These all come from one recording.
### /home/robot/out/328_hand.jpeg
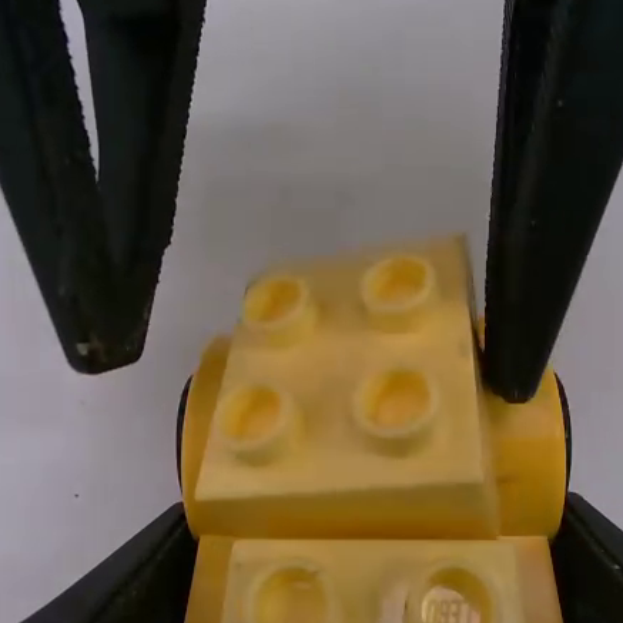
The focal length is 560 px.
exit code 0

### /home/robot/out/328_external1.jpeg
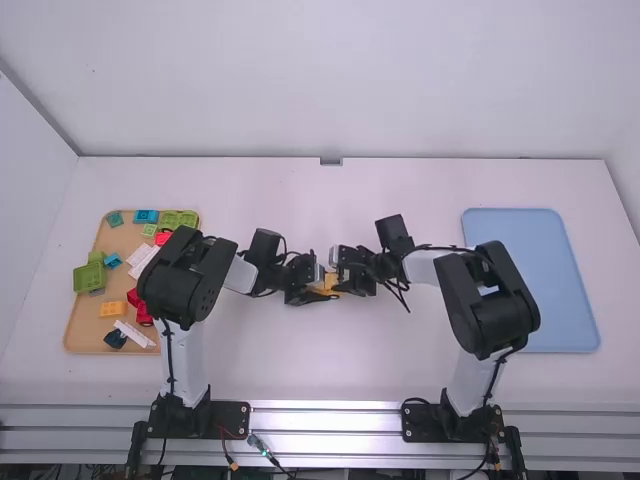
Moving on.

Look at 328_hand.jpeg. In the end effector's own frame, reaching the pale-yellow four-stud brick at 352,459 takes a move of 0.1 inches left, 1.3 inches up and 0.8 inches back.
